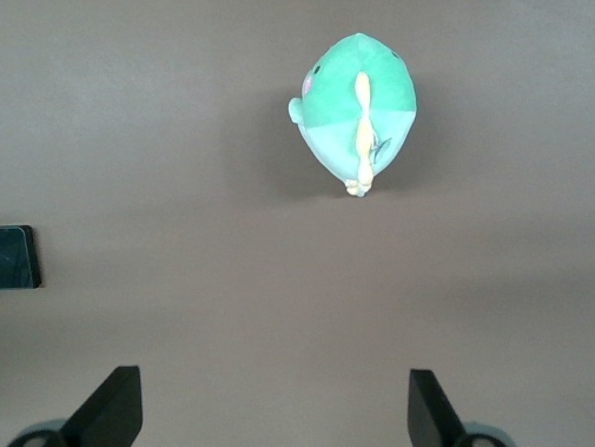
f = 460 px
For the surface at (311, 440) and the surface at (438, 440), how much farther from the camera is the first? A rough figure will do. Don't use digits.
twenty-one inches
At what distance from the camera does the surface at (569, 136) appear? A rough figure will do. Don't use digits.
twenty-one inches
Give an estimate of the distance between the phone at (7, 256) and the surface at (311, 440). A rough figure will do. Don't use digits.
nineteen inches
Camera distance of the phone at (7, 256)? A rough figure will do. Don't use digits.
twenty-four inches
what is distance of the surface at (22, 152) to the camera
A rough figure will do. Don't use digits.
twenty-three inches
